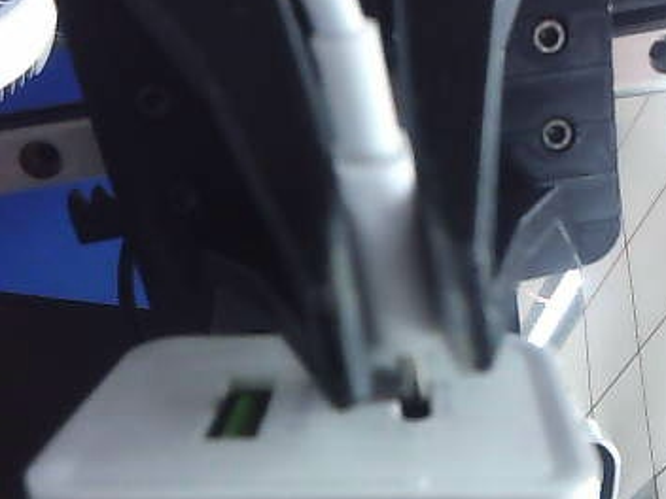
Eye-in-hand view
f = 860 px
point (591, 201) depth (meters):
0.157
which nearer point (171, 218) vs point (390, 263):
point (390, 263)
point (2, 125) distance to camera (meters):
0.149
